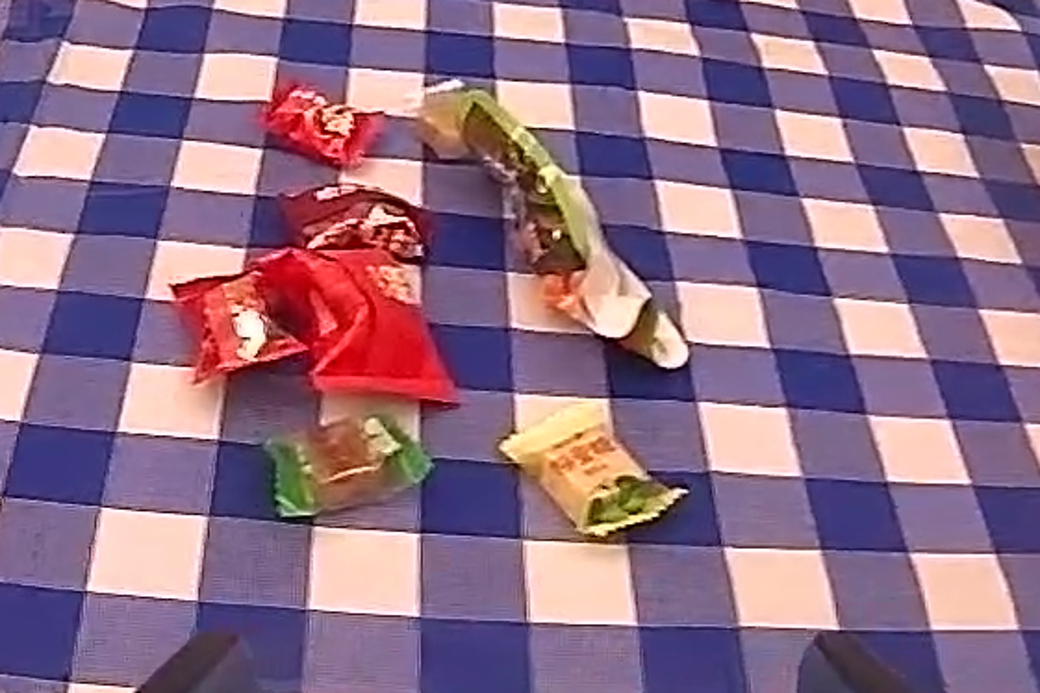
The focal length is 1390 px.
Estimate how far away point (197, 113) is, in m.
0.48
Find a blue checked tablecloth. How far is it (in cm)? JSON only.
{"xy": [15, 41], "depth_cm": 49.8}
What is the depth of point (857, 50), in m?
0.59
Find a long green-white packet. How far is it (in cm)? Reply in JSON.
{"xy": [553, 226], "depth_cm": 43.1}
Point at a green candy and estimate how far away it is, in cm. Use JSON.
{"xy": [349, 471], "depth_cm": 35.7}
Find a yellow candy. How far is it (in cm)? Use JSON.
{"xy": [594, 471], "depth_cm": 37.5}
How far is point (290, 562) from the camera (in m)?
0.35
